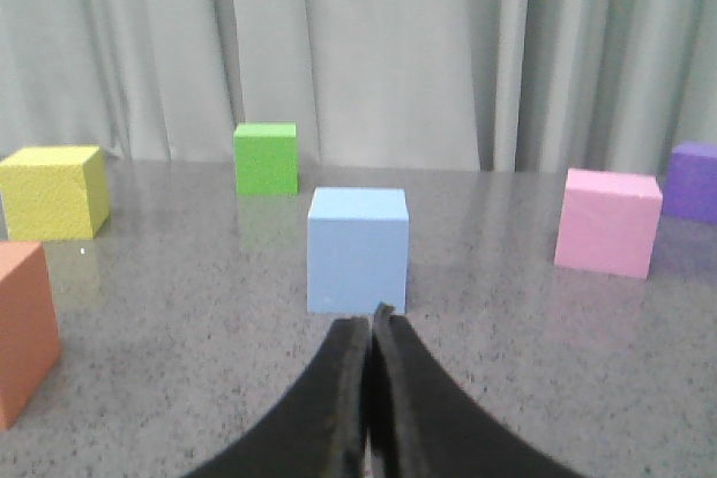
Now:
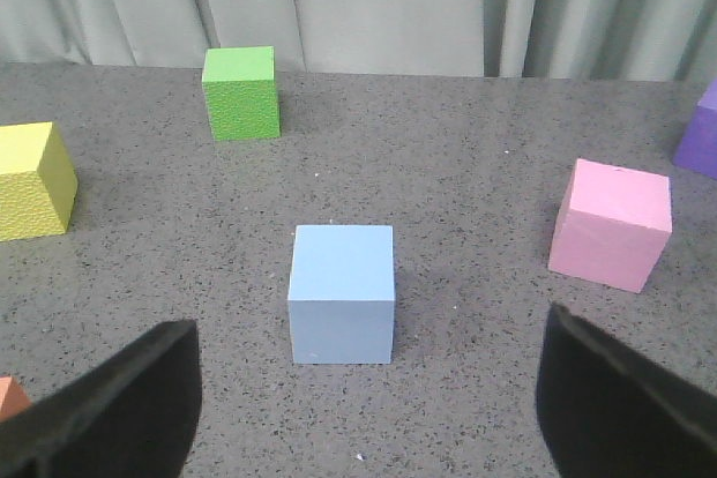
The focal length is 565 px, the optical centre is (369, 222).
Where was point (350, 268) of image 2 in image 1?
[366, 208]
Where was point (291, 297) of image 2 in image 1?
[311, 216]
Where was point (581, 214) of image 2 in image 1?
[577, 192]
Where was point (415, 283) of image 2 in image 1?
[426, 270]
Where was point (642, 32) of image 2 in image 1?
[615, 135]
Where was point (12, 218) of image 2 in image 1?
[47, 216]
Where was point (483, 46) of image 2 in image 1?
[477, 144]
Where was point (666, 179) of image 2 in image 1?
[652, 179]
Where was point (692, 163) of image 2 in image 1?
[678, 210]
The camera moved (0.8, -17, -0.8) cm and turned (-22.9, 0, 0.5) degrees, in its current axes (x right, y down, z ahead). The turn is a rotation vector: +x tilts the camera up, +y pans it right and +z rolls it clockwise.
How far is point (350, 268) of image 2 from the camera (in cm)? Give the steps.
In image 1: (366, 208)
Lens distortion: small
Without the rotation = (366, 208) rotated by (22.9, 0, -0.5) degrees = (365, -33)
Parallax in y = -33 - 268 = -301 px
Pixels from centre = -33 - 222 = -255 px
Depth = (focal length × move down - pixels from centre × move ahead) / parallax = (565 × (-17) - (-255) × (-0.8)) / (-301) = (-9605 - 204) / (-301) = -9809 / (-301) = 32.6 cm
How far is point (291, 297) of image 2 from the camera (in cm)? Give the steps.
In image 1: (311, 216)
Lens distortion: small
Without the rotation = (311, 216) rotated by (22.9, 0, -0.5) degrees = (305, -23)
Parallax in y = -23 - 297 = -320 px
Pixels from centre = -23 - 222 = -245 px
Depth = (focal length × move down - pixels from centre × move ahead) / parallax = (565 × (-17) - (-245) × (-0.8)) / (-320) = (-9605 - 196) / (-320) = -9801 / (-320) = 30.6 cm
